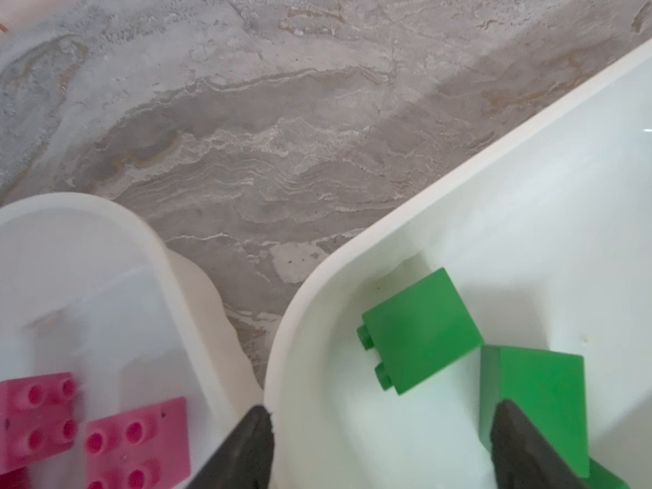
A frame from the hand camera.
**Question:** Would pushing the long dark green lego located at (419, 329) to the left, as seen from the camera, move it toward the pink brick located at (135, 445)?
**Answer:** yes

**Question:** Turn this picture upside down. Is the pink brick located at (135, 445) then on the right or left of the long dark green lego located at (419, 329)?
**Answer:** right

